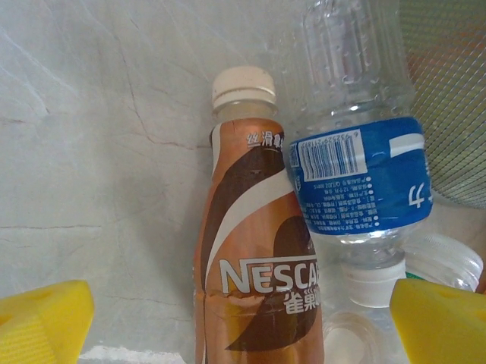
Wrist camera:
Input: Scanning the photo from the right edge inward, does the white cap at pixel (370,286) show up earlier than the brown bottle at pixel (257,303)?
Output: yes
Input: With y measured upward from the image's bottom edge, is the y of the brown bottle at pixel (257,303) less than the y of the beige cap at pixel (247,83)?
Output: yes
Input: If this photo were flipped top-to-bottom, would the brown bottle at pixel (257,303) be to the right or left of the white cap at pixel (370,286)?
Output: left
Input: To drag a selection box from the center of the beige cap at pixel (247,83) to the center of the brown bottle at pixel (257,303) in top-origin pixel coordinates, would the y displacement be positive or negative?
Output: positive
